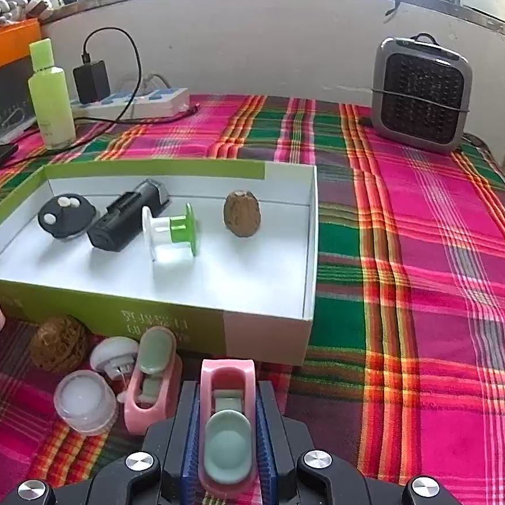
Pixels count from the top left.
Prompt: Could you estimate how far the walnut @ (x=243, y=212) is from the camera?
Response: 220 millimetres.

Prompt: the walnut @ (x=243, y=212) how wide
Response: 23 millimetres.

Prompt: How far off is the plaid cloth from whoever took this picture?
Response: 161 millimetres.

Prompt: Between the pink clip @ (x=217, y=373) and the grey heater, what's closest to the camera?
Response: The pink clip.

